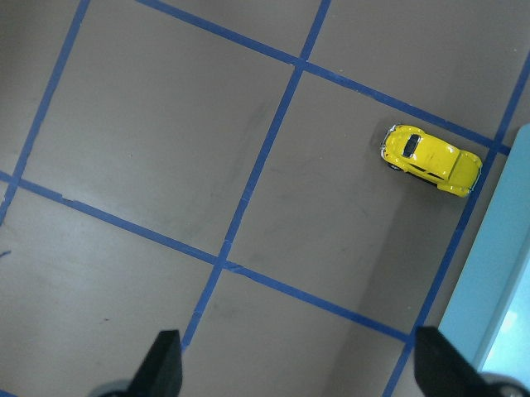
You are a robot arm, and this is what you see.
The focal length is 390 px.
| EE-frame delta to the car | 14cm to the right, 8cm up and 25cm forward |
